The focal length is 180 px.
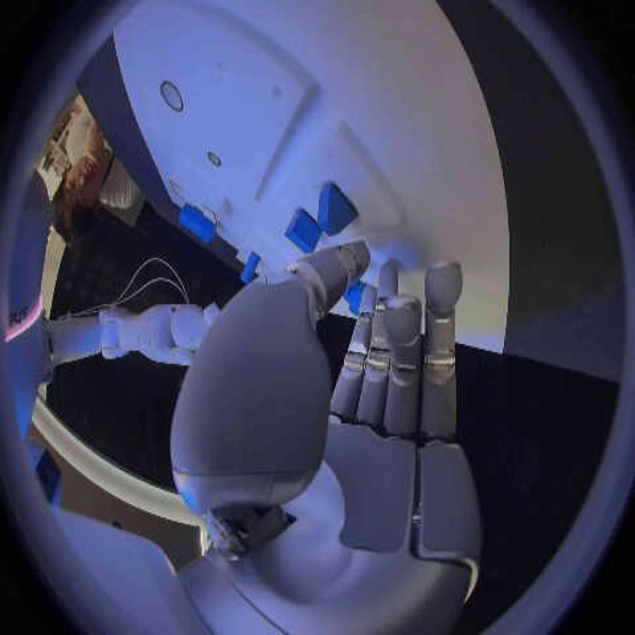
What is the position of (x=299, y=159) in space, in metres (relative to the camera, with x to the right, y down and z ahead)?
(-0.011, -0.069, 0.084)

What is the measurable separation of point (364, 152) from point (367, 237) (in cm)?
5.6

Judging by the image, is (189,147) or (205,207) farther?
(205,207)

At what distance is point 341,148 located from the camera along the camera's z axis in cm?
6.7

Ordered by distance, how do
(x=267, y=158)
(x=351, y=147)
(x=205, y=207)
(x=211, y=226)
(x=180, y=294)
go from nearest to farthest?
(x=351, y=147), (x=267, y=158), (x=205, y=207), (x=211, y=226), (x=180, y=294)

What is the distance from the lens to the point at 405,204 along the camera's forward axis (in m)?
0.08

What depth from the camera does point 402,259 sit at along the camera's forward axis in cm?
11.8

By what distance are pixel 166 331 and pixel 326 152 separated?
1.407 ft

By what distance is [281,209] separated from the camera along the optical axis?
13.3cm

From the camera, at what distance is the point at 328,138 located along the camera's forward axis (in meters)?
0.07

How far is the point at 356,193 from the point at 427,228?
43mm

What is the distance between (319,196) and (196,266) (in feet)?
2.09

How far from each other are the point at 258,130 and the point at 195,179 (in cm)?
12.8

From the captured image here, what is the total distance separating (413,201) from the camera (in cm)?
7.5

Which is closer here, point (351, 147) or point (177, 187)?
point (351, 147)

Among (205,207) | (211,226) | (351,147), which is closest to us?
(351,147)

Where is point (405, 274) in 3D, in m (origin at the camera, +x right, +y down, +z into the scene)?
(0.068, -0.026, 0.130)

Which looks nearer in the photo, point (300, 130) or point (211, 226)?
point (300, 130)

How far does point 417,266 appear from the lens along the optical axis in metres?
0.12

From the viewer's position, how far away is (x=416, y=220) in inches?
3.30

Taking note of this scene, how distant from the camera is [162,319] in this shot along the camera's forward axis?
306 mm

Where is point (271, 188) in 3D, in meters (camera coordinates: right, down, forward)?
(-0.036, -0.076, 0.117)

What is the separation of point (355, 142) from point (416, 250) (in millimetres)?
68
